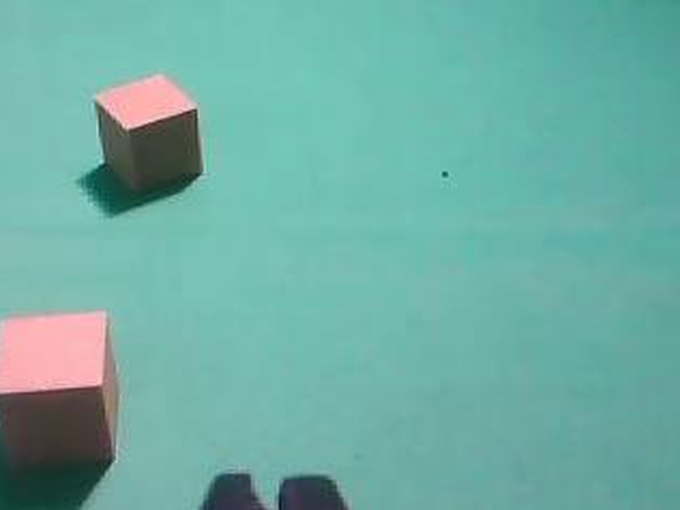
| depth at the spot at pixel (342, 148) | 0.428m. |
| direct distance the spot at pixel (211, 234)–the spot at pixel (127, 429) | 0.096m. |
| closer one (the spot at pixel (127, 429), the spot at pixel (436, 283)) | The spot at pixel (127, 429). |
